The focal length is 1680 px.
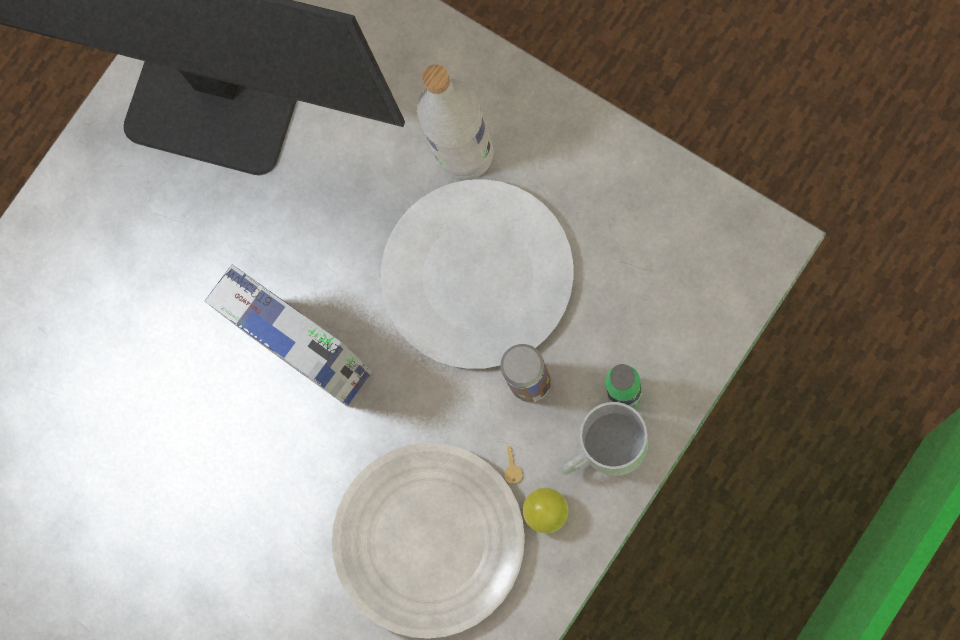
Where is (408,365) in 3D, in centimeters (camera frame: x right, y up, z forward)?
(-9.3, -5.9, 218.2)

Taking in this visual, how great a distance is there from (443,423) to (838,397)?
106.9 cm

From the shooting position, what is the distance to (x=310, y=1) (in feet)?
7.528

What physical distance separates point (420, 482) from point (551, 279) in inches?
12.21

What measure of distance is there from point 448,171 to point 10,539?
2.446ft

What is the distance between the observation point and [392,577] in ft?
6.977

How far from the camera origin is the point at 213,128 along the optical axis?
226.3cm

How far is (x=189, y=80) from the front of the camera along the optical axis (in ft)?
7.327

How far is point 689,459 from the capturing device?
299.1 cm

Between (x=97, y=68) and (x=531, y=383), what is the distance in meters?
1.572

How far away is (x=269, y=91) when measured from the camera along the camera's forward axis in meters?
2.130

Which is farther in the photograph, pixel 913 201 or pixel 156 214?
pixel 913 201

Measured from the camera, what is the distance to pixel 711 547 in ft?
9.702

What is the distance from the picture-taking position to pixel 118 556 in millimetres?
2173

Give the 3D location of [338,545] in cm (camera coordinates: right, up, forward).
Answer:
(-17.9, -28.5, 212.5)

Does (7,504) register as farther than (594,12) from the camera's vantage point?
No

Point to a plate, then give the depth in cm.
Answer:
(428, 540), 213.1 cm

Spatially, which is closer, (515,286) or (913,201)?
(515,286)
